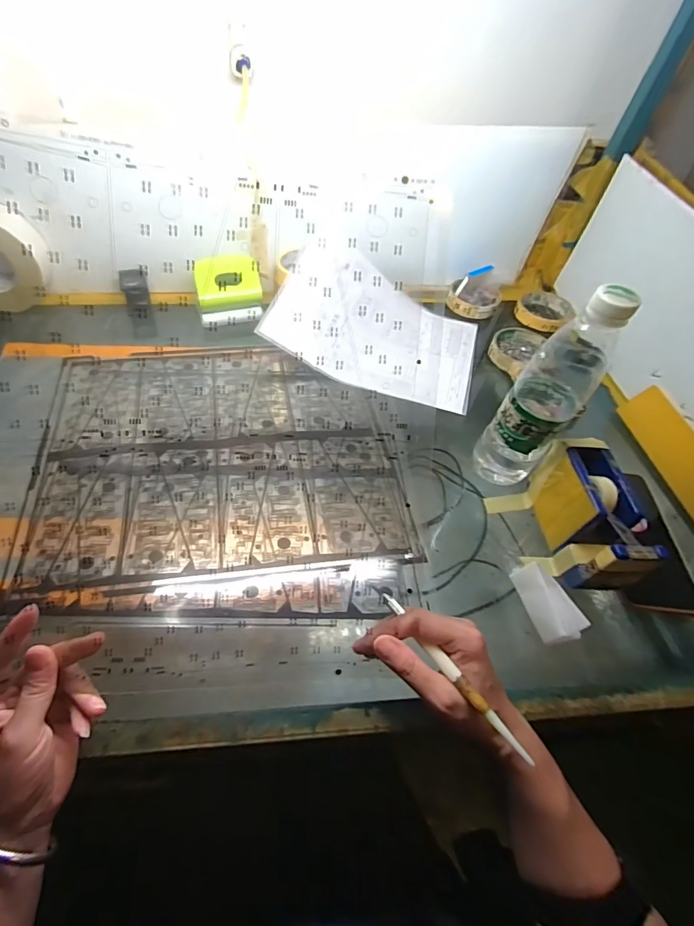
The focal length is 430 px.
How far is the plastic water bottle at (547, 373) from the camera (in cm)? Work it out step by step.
Edge pixels: (623, 286), (492, 483)
Real size ≈ 23.4 cm
Size in the image = √((623 - 492)² + (483 - 286)²) = 237 px
Depth = focal length × real size / size in the image = 430 × 23.4 / 237 = 42.5 cm
